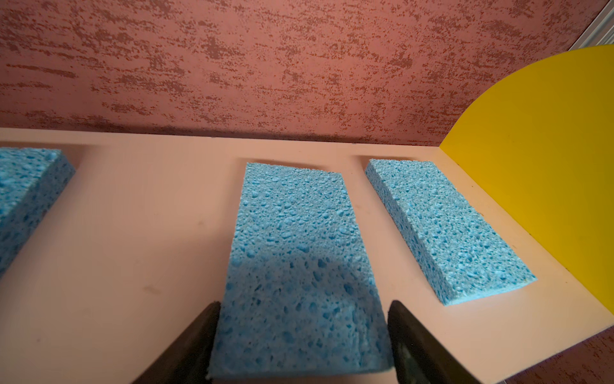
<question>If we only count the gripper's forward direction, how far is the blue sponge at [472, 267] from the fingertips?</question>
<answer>4 centimeters or so.</answer>
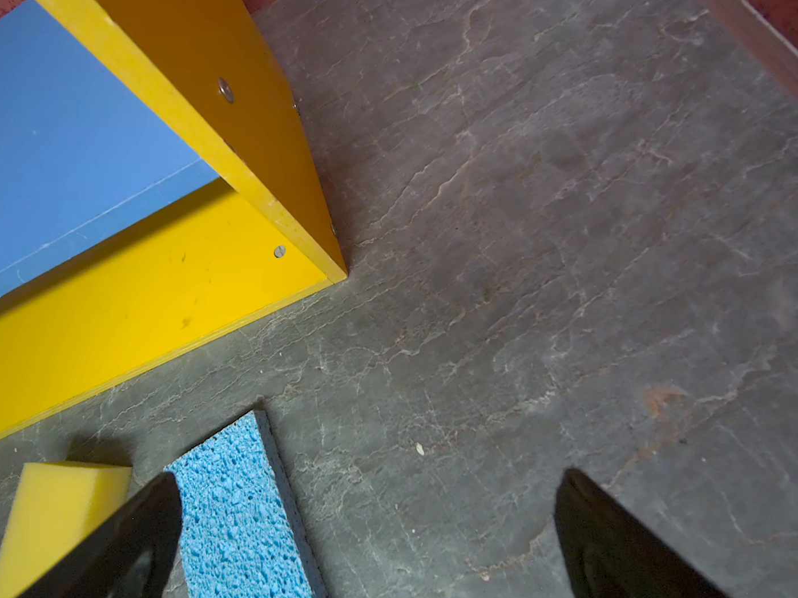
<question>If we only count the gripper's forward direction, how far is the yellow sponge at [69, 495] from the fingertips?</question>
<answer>11 centimeters or so.</answer>
